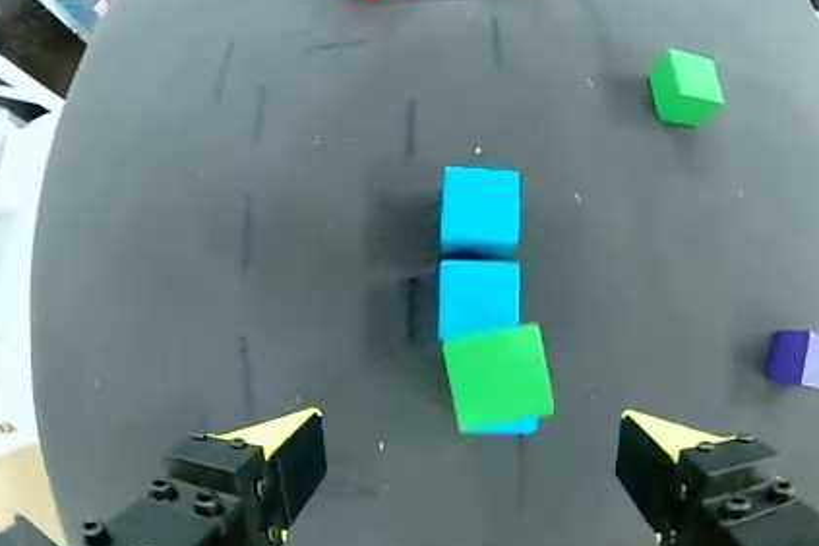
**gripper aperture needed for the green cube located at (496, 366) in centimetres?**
3.0 centimetres

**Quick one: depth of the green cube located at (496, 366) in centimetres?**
12.2 centimetres

